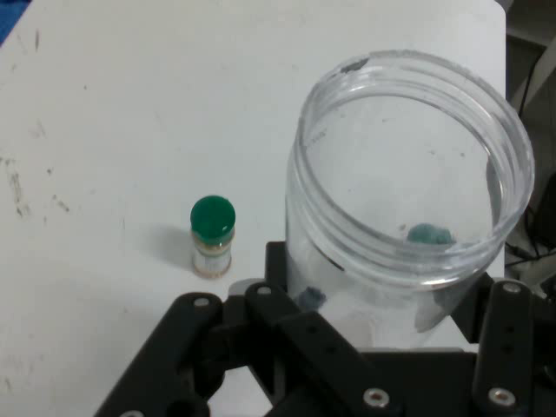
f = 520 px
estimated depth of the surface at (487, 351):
11.3 cm.
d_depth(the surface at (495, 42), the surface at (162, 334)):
58.0 cm.
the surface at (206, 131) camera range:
58.3 cm.
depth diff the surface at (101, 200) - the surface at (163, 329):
40.3 cm.
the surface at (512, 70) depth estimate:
133.7 cm.
